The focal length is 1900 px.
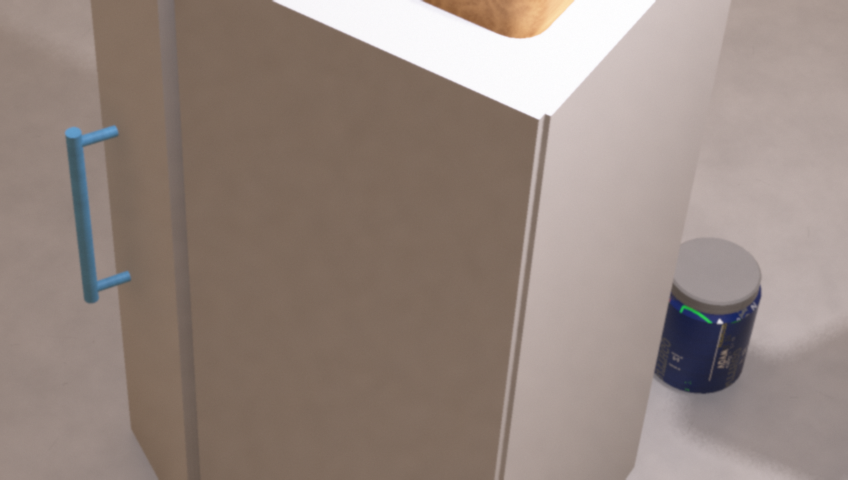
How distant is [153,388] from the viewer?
1.441m

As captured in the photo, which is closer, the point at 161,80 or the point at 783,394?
the point at 161,80

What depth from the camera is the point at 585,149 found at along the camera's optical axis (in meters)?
1.084

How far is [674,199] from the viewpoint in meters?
1.309

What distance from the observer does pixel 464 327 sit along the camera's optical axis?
1.145 metres

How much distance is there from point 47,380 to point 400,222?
1.907 feet

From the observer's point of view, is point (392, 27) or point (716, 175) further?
point (716, 175)

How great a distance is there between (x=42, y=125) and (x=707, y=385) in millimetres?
681

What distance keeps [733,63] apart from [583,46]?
92.0cm

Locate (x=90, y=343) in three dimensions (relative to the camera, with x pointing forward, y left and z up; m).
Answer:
(1.630, 0.285, -0.089)

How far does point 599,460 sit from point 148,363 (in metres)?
0.348

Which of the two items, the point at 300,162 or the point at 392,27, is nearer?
the point at 392,27

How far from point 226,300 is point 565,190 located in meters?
0.289

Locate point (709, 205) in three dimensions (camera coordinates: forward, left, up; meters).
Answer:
(1.788, -0.268, 0.032)

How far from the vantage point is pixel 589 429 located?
4.510 ft

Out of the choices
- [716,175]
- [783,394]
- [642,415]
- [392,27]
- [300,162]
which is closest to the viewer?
[392,27]

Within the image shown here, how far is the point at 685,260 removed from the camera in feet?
5.162

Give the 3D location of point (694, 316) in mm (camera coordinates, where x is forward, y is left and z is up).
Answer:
(1555, -221, -62)

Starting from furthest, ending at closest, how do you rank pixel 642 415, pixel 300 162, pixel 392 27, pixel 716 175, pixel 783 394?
pixel 716 175, pixel 783 394, pixel 642 415, pixel 300 162, pixel 392 27

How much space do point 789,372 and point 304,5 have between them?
2.430 feet

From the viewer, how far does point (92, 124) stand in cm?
182.5

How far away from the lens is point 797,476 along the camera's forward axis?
61.65 inches

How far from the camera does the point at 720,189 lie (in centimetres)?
180.4
